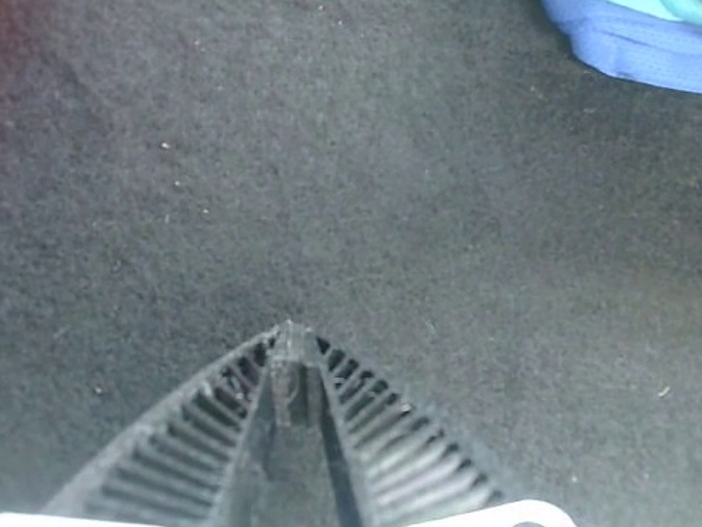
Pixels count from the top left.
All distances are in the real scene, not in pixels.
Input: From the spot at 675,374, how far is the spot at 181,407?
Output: 112 mm or so.
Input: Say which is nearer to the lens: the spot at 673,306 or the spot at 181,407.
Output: The spot at 181,407 is the nearer one.
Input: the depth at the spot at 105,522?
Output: Close to 77 mm.
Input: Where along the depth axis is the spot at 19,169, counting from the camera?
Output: About 143 mm.
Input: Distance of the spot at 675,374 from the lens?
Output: I'd say 152 mm.
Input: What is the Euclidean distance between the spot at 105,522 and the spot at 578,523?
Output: Roughly 106 mm.
